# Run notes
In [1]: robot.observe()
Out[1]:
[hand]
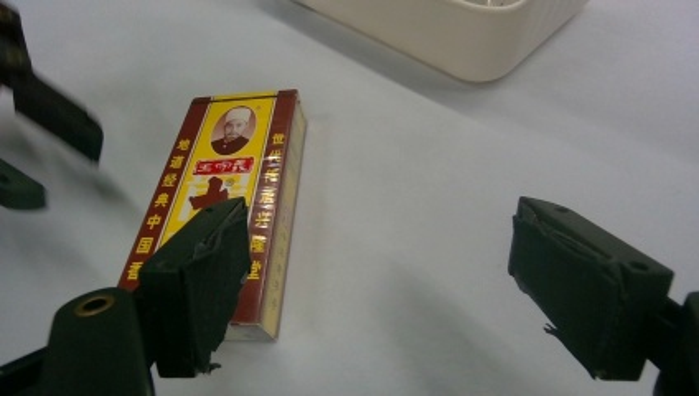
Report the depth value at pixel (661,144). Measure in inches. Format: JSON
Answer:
{"answer_in": 6.7}
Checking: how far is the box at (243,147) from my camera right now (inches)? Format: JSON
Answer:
{"answer_in": 6.5}
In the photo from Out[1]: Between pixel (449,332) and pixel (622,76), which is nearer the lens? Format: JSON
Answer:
{"answer": "pixel (449,332)"}
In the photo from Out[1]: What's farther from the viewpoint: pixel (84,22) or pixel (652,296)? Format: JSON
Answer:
{"answer": "pixel (84,22)"}
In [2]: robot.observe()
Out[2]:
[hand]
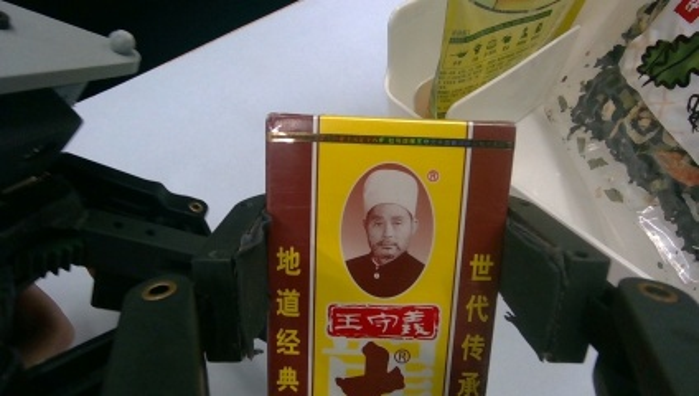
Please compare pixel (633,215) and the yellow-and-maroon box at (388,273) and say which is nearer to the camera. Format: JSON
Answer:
{"answer": "yellow-and-maroon box at (388,273)"}
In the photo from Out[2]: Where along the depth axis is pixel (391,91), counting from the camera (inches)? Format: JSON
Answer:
{"answer_in": 9.3}
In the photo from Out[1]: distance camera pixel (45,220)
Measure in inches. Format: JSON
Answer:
{"answer_in": 7.4}
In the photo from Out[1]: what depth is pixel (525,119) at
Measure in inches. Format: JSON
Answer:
{"answer_in": 7.5}
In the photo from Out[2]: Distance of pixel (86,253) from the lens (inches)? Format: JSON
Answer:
{"answer_in": 4.5}
